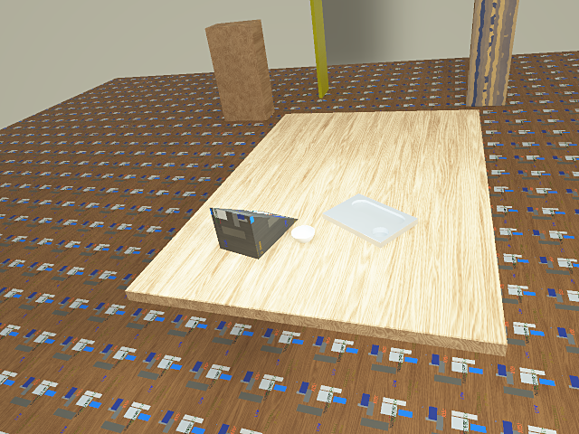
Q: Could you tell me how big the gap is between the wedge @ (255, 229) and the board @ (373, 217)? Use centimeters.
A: 6.0
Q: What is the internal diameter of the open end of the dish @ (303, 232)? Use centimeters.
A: 5.1
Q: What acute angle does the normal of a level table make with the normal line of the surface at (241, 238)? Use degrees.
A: 90
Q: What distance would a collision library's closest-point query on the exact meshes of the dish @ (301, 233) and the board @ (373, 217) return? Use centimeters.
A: 5.9
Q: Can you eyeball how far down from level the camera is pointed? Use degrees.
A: 32
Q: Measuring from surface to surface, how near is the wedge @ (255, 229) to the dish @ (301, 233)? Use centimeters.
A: 2.7
